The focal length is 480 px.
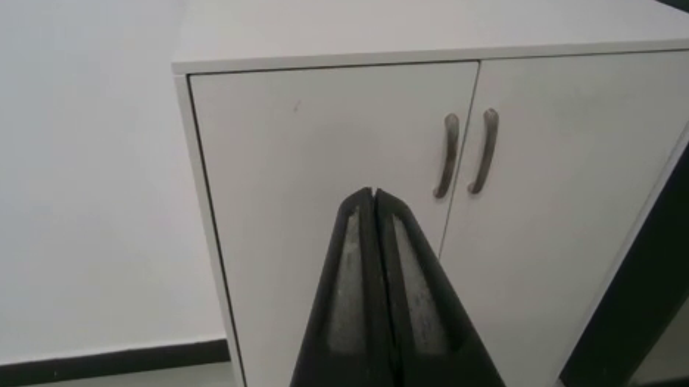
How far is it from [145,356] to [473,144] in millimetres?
625

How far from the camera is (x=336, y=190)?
1.176 ft

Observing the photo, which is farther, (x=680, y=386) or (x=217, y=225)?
(x=680, y=386)

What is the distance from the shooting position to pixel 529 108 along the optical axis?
13.95 inches

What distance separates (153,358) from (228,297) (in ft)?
1.423

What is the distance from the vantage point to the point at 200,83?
28.9 centimetres

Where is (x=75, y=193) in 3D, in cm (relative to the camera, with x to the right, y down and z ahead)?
(-31.5, 0.0, 56.3)

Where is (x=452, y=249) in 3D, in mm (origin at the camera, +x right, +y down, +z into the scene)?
(94, 49, 425)

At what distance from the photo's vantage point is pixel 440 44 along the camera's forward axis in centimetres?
32.1

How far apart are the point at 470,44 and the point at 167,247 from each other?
47.4 centimetres

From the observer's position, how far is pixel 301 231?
0.374 m

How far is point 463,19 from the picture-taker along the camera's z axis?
365 millimetres

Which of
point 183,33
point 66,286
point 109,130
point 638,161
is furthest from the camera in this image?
point 66,286

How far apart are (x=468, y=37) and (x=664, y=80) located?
15.5 cm

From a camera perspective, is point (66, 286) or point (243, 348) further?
point (66, 286)

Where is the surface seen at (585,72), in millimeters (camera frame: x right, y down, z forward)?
(167, -83, 347)

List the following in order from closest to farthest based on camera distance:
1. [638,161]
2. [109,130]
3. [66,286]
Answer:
[638,161], [109,130], [66,286]

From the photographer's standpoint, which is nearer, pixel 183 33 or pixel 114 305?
pixel 183 33

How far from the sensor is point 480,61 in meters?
0.327

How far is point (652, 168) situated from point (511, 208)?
0.125 meters

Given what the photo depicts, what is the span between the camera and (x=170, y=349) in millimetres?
739

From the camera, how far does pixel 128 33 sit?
0.477m

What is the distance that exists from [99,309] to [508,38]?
63.3 centimetres
